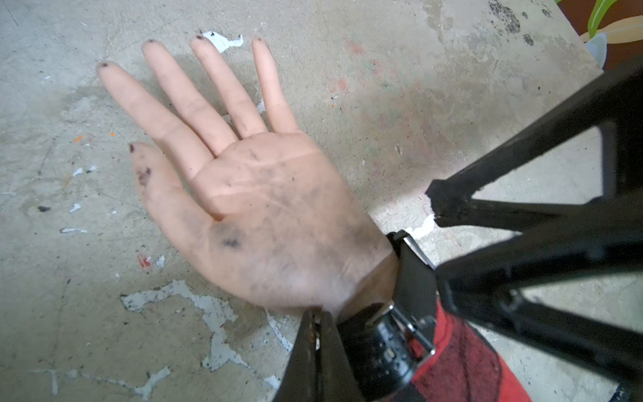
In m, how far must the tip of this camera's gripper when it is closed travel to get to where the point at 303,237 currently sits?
0.035

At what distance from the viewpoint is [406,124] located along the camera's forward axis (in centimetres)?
21.1

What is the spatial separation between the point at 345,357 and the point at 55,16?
0.854 ft

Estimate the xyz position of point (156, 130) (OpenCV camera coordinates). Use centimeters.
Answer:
(-8.2, -3.1, 11.4)

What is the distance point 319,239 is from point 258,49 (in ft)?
0.363

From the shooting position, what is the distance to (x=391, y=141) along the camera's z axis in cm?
20.1

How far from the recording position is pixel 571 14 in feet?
1.360

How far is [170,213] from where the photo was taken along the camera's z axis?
3.62 inches

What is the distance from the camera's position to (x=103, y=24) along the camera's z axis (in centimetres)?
16.0

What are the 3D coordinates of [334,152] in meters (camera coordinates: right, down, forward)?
(0.013, -0.034, 0.183)

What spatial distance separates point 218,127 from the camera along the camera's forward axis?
12.5 centimetres

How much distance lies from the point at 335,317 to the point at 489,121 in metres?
0.264

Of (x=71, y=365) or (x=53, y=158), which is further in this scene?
(x=53, y=158)

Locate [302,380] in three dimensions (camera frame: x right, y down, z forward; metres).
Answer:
(-0.005, 0.047, 0.062)

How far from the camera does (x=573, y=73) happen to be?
32.7 centimetres

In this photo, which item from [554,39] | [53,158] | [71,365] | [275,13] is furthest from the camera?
[554,39]

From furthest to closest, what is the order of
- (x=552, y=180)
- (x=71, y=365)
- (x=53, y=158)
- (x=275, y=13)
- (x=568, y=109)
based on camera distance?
1. (x=552, y=180)
2. (x=275, y=13)
3. (x=53, y=158)
4. (x=71, y=365)
5. (x=568, y=109)

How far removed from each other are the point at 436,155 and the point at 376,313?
0.168 m

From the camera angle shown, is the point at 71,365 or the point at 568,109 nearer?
the point at 568,109

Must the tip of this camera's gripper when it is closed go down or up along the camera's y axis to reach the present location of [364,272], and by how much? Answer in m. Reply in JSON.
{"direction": "up", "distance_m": 0.018}

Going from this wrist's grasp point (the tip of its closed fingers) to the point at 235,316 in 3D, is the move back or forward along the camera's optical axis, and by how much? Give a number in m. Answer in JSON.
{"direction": "forward", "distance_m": 0.039}

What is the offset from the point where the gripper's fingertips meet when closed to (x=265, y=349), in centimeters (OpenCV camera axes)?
(-3.2, 3.4, 3.8)

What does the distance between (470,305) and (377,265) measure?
4.8 centimetres

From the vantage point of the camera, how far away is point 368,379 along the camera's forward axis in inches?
3.35

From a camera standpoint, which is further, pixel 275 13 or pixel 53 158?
pixel 275 13

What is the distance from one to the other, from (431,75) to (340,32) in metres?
0.106

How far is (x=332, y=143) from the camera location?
18.4 cm
